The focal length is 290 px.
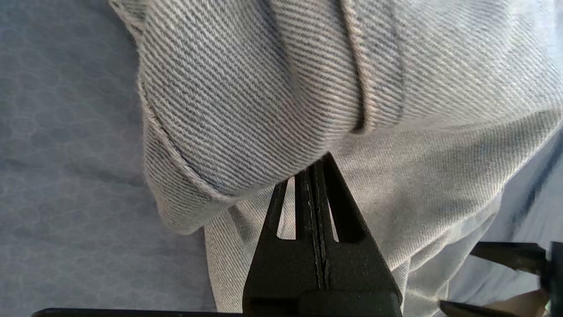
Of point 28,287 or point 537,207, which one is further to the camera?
point 537,207

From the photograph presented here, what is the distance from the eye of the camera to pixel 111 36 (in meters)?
0.107

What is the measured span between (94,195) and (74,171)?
0.49 inches

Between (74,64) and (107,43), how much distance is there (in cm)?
1.4

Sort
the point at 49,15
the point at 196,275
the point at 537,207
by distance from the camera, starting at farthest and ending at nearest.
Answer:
the point at 537,207
the point at 196,275
the point at 49,15

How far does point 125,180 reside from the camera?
123 millimetres

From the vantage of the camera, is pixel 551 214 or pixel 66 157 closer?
pixel 66 157

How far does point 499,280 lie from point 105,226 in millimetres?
568

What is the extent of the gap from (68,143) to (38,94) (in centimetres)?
2.0

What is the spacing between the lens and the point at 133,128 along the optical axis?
11.9cm

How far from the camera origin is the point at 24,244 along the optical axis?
4.50 inches

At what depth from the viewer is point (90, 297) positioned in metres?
0.131

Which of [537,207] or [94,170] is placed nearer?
[94,170]

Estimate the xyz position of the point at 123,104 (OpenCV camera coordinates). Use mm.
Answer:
(-63, -24, 115)

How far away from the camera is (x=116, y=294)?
136mm

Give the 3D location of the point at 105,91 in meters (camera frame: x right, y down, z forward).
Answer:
(-0.069, -0.029, 0.111)

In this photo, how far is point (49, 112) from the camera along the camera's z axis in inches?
4.14

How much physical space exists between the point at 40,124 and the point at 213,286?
11.2 centimetres

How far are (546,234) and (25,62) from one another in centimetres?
70.6

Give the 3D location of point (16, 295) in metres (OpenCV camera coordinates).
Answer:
(-0.111, 0.055, 0.119)

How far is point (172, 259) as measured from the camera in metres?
0.144

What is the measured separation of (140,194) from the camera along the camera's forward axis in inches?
5.04

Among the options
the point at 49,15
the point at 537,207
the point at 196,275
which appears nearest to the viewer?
the point at 49,15
